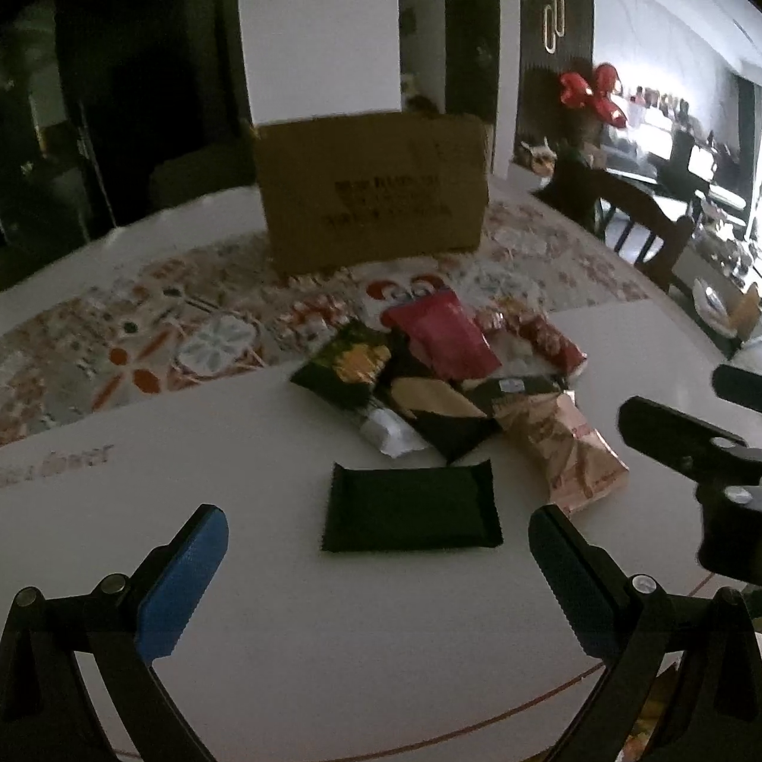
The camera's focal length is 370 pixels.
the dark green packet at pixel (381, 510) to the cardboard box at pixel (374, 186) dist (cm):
28.1
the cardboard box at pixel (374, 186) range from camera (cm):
29.7
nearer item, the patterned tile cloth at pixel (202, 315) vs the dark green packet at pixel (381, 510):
dark green packet
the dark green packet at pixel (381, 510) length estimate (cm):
9.0
